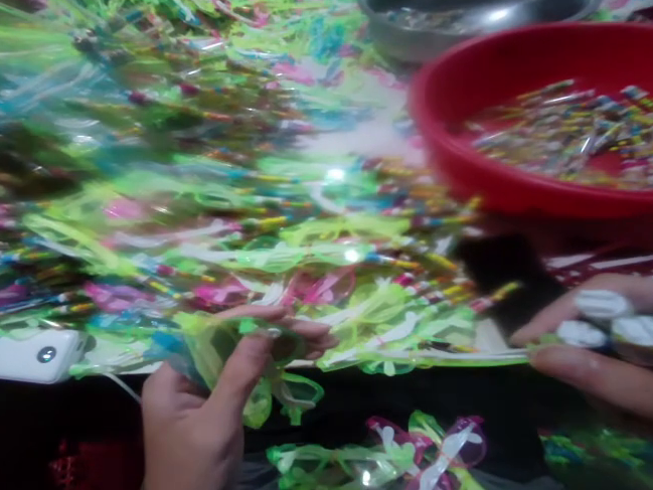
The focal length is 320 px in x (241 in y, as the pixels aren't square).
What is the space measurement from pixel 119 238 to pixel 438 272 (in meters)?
0.331

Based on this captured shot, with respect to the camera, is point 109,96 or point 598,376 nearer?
point 598,376

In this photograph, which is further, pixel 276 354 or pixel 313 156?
pixel 313 156

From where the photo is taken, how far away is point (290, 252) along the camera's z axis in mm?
300

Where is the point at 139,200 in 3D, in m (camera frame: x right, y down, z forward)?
(-0.178, -0.056, 0.276)

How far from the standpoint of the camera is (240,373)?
153mm

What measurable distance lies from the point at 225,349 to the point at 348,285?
187 mm

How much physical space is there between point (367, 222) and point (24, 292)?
1.256 feet

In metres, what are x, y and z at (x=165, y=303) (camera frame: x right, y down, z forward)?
(-0.161, 0.077, 0.295)

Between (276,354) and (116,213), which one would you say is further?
(116,213)

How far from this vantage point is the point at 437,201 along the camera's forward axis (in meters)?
0.353

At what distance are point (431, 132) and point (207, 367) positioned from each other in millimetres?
346

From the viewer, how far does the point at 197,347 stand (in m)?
0.149

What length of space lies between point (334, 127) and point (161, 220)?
1.194ft

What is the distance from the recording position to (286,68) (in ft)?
1.929

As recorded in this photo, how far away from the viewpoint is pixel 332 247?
12.40 inches

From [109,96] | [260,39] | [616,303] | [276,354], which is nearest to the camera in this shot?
[616,303]

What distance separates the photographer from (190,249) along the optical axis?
300 mm

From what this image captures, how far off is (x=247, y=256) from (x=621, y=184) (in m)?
0.425

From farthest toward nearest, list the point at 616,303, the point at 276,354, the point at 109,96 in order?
1. the point at 109,96
2. the point at 276,354
3. the point at 616,303

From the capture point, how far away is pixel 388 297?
1.095 ft

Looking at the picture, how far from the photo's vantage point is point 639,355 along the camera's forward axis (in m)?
0.121

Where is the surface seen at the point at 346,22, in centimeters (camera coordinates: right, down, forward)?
(3.4, -58.3, 63.8)
